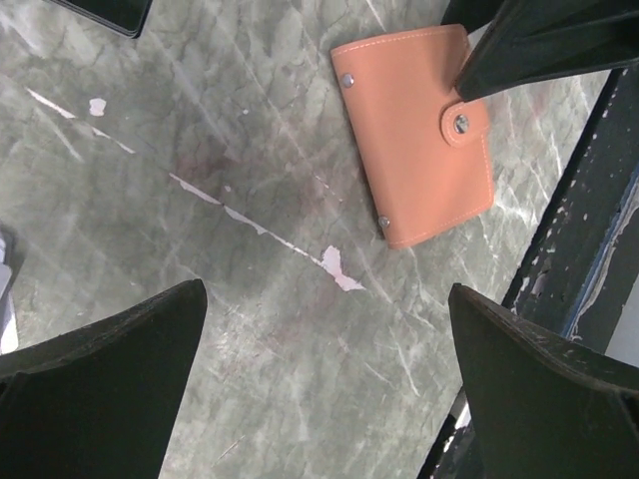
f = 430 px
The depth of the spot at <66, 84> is 17.3 cm.
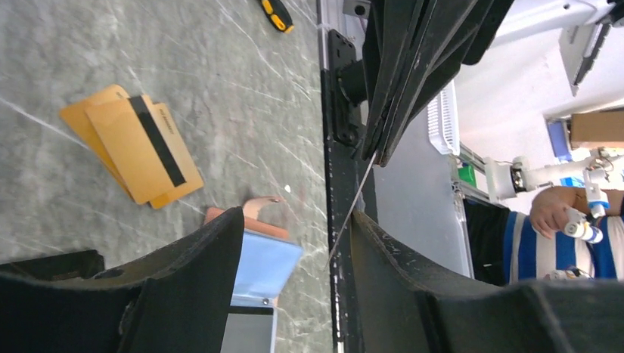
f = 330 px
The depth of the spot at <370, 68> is 16.3 cm.
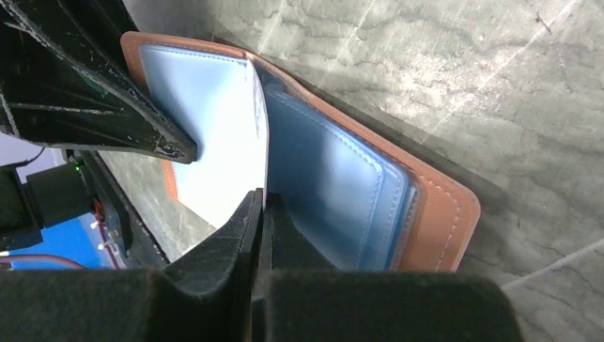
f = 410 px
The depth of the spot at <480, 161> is 9.8 cm.
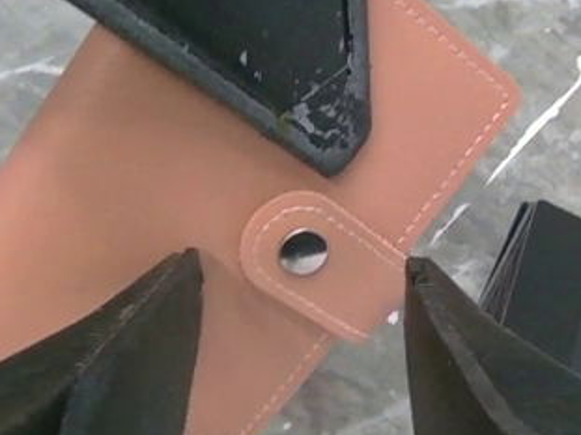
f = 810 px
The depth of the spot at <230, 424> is 17.8 cm.
